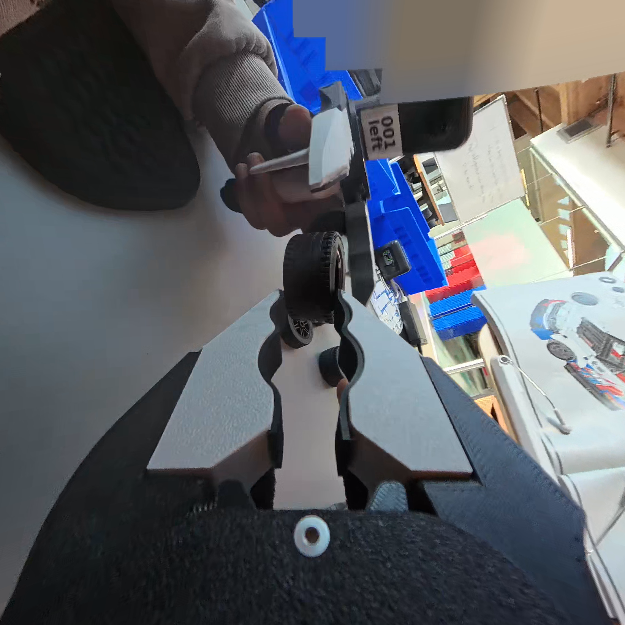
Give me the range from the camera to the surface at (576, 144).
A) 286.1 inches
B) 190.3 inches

B) 190.3 inches

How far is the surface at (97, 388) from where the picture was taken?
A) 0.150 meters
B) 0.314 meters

A) 0.150 meters

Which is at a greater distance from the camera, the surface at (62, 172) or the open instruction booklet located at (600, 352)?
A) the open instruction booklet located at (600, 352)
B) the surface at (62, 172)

A) the open instruction booklet located at (600, 352)

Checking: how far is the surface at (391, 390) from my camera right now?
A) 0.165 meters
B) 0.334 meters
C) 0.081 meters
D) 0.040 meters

C) 0.081 meters

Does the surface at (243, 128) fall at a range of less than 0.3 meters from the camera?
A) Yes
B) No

A) Yes

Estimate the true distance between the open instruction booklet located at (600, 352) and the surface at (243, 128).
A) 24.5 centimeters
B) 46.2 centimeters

B) 46.2 centimeters

